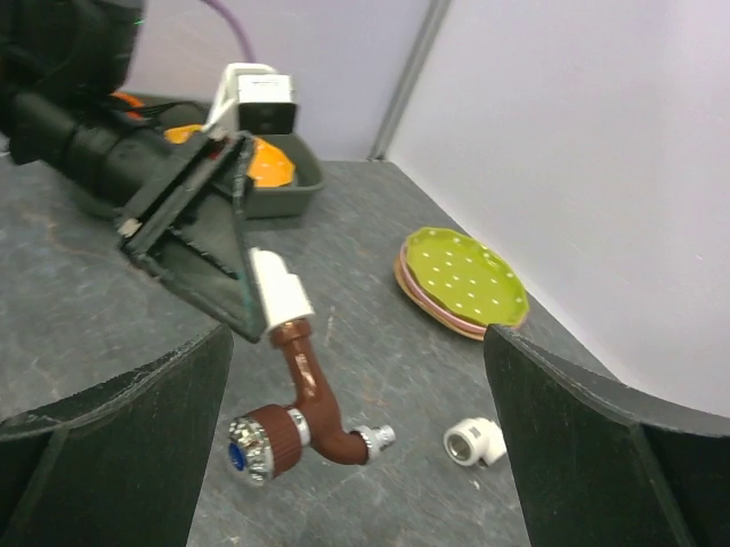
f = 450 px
I want to know how far the spot at pixel <500, 27> is from the camera. Answer: It's roughly 75.8 cm from the lens.
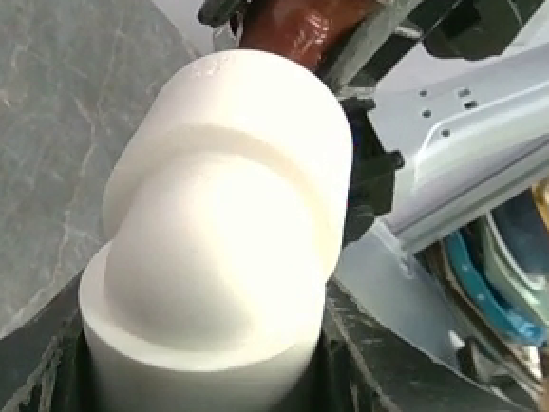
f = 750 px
I want to know how far the spot at pixel <500, 109> is from the camera. Answer: It's roughly 50.2 cm from the lens.
